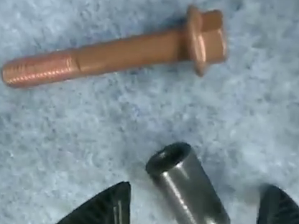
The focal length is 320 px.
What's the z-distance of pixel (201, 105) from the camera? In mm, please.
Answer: 113 mm
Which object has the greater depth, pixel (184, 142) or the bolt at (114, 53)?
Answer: pixel (184, 142)
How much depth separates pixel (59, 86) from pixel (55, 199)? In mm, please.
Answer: 23 mm
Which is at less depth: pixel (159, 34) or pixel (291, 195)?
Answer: pixel (159, 34)
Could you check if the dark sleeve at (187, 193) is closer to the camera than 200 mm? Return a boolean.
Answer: true
